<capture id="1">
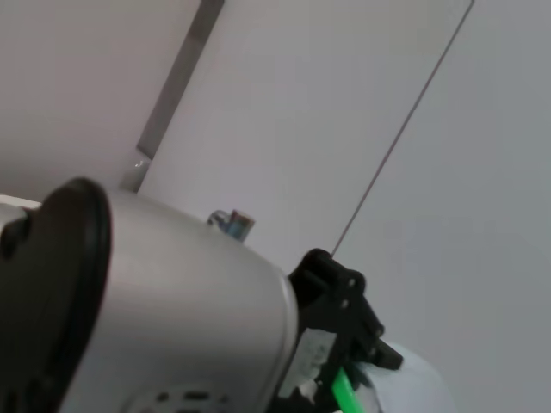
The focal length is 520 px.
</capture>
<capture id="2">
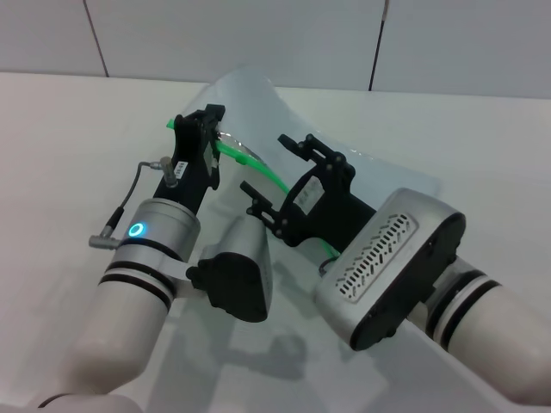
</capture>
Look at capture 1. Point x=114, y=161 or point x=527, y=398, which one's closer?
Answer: Point x=527, y=398.
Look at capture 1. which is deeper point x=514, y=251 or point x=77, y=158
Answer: Point x=77, y=158.
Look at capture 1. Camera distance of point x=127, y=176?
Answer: 89.5 cm.
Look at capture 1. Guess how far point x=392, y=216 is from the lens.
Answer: 53.4 cm.
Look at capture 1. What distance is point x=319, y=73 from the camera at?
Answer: 62.1 cm.
